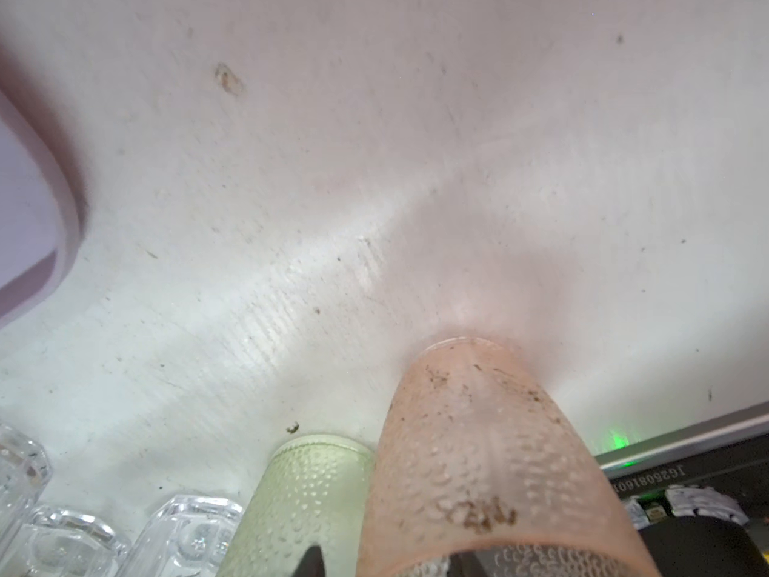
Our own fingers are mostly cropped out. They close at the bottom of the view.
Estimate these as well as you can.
Question: how far forward must the claw go to be level with the pale green dimpled tumbler at (305, 509)
Answer in cm. A rough figure will do. Tell me briefly.
Answer: Approximately 4 cm.

Question: My fingers vs the pale green dimpled tumbler at (305, 509): how far apart, left to right (cm)? A rough figure will do. Tell me briefly.
Answer: Estimate: 3 cm to the left.

Question: Distance and direction, both horizontal and vertical, from the gripper's aim to the pink dimpled translucent tumbler at (491, 481) (cm)? A rough figure will do. Use a full sentence.
Answer: The move is 2 cm to the right and 2 cm up.

Question: The pink dimpled translucent tumbler at (491, 481): still ahead of the fingertips after they advance 2 cm in the direction they face? (yes/no)
Answer: No.

